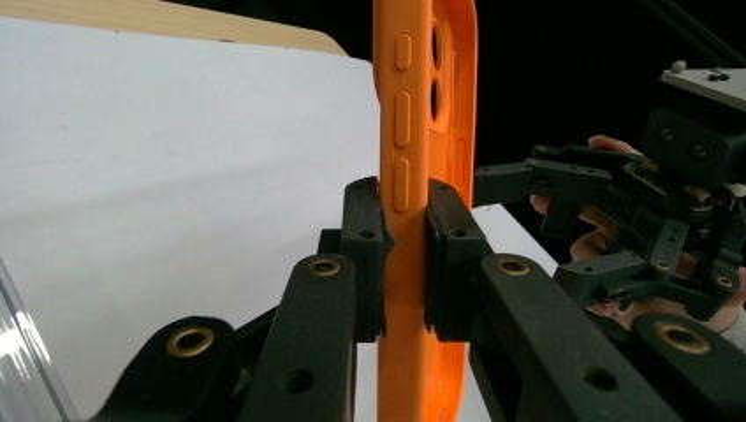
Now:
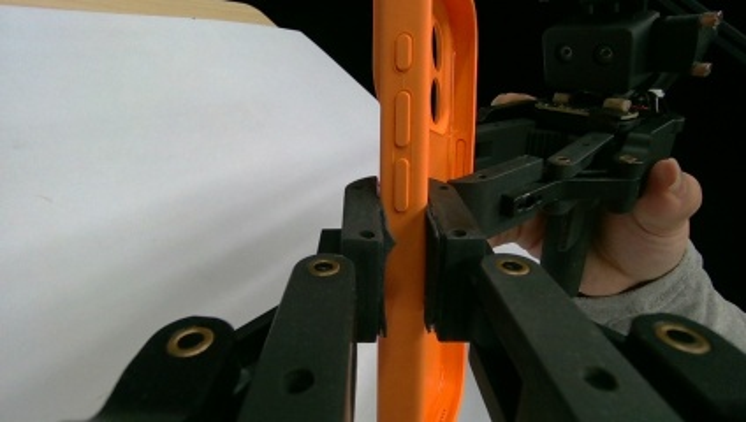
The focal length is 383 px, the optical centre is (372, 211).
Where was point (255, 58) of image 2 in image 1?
[334, 86]
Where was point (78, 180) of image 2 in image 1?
[210, 186]
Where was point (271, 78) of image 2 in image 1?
[347, 105]
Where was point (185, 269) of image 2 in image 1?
[288, 269]
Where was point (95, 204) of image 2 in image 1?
[224, 208]
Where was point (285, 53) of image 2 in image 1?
[358, 82]
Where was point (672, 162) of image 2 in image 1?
moved
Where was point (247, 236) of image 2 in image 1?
hidden
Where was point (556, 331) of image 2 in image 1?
on the gripper
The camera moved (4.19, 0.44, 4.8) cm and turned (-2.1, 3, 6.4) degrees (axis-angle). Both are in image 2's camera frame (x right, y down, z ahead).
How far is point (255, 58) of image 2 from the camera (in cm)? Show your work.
Same point in image 1: (334, 86)
Lens distortion: small
Corrected for the turn = (334, 86) rotated by (2.1, -3, -6.4) degrees = (298, 76)
Disparity in x = 298 - 255 = 43 px
Pixels from centre = 298 - 372 = -74 px
Depth = (focal length * move right - pixels from centre * move ahead) / disparity = (383 * 4.19 - (-74) * 4.8) / 43 = (1604.77 - (-355.2)) / 43 = 1959.97 / 43 = 45.6 cm
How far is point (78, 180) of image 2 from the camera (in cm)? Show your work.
Same point in image 1: (210, 186)
Lens distortion: small
Corrected for the turn = (210, 186) rotated by (2.1, -3, -6.4) degrees = (183, 191)
Disparity in x = 183 - 78 = 105 px
Pixels from centre = 183 - 372 = -189 px
Depth = (focal length * move right - pixels from centre * move ahead) / disparity = (383 * 4.19 - (-189) * 4.8) / 105 = (1604.77 - (-907.2)) / 105 = 2511.97 / 105 = 23.9 cm
